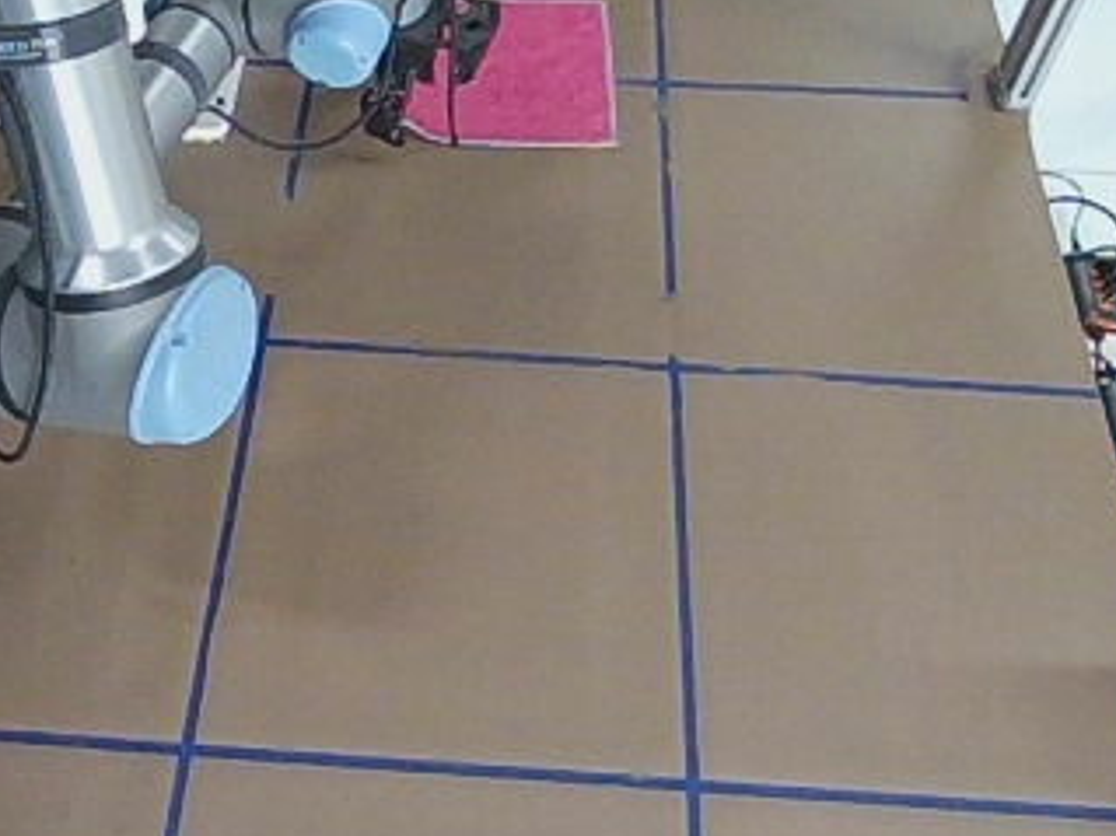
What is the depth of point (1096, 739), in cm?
102.9
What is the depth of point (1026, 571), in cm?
111.6
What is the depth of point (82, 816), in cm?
99.7
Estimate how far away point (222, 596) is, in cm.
110.2
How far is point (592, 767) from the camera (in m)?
1.016
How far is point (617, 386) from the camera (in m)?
1.230
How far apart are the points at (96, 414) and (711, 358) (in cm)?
64.6
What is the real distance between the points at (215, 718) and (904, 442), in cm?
66.4
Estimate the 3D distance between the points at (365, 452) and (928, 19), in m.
0.894
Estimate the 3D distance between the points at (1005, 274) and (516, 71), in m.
0.568
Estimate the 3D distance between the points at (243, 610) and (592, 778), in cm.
32.0
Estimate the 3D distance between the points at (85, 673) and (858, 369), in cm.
76.0
